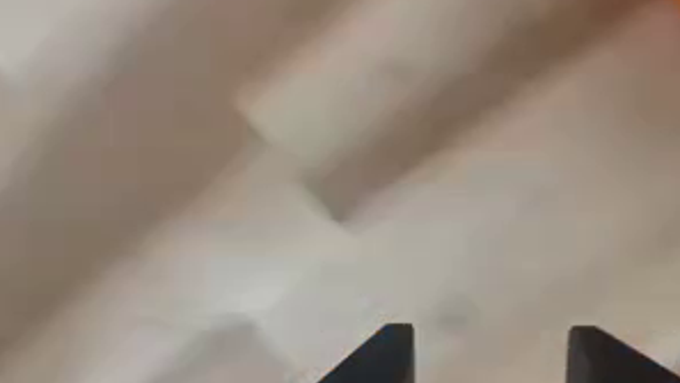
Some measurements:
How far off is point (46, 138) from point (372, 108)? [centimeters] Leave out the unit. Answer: 9.5
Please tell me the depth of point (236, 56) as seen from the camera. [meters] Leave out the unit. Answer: 0.211
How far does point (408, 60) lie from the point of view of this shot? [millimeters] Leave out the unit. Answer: 202
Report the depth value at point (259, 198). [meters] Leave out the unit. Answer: 0.220
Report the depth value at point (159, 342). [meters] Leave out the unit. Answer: 0.239
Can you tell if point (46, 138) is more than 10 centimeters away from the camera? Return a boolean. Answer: true
